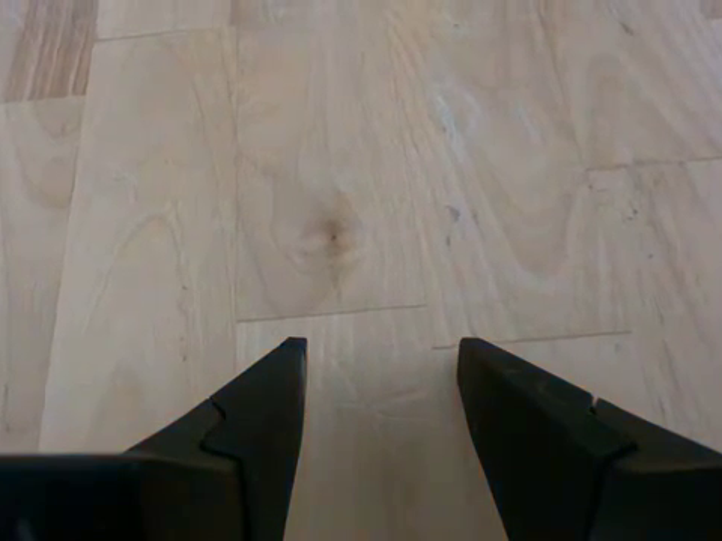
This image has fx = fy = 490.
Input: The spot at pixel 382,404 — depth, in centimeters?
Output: I'd estimate 11.1 cm.
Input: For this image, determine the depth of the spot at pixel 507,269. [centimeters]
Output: Depth: 12.1 cm.
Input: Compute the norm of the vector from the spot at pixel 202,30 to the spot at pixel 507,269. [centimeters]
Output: ~12.0 cm
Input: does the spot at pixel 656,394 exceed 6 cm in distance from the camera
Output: Yes
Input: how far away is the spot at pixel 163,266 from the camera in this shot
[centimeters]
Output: The spot at pixel 163,266 sits about 12.5 cm away.
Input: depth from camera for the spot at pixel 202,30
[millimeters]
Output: It's 154 mm away.
